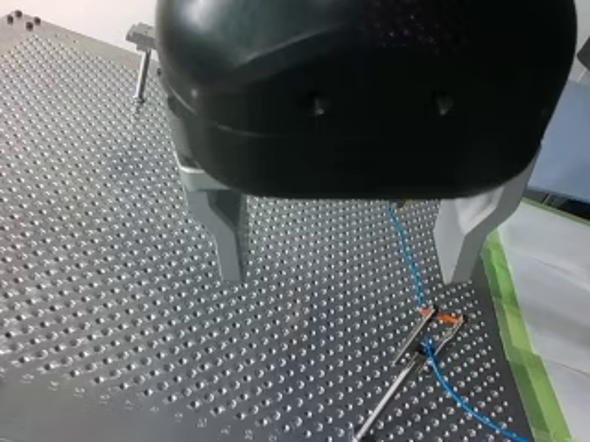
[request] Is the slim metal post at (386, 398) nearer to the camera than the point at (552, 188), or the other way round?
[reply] the slim metal post at (386, 398)
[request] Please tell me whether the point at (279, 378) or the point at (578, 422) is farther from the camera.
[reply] the point at (578, 422)
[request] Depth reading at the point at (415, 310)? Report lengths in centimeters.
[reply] 66.9 cm
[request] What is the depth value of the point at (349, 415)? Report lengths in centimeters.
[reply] 51.1 cm
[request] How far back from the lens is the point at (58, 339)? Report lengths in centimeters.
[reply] 47.3 cm
